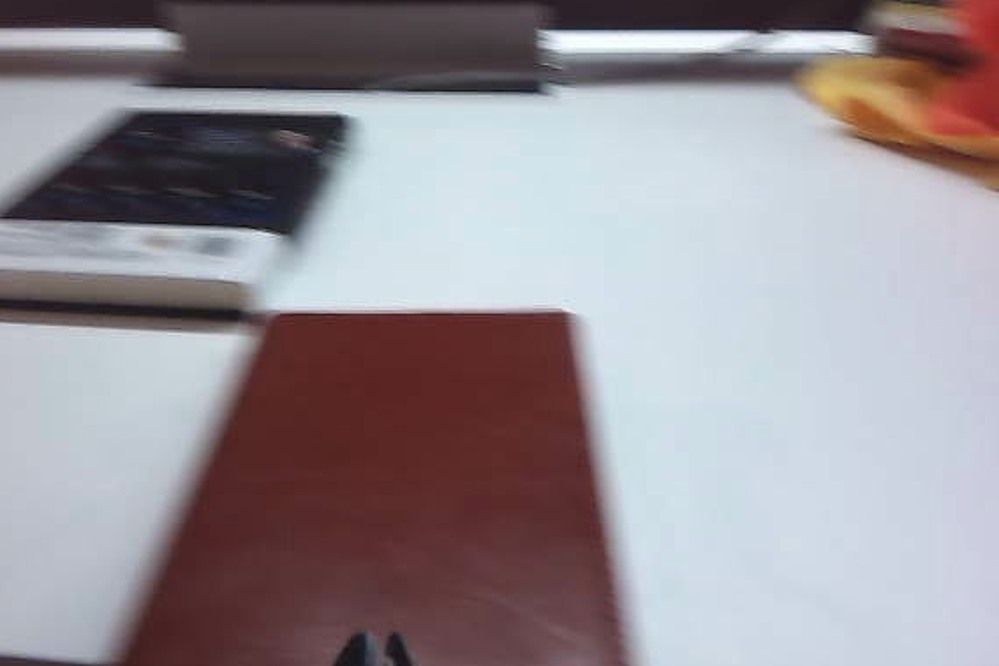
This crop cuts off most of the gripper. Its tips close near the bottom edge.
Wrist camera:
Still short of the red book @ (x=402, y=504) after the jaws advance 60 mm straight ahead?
Yes.

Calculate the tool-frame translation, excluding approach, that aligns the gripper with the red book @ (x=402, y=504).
Left: 8 mm, down: 110 mm.

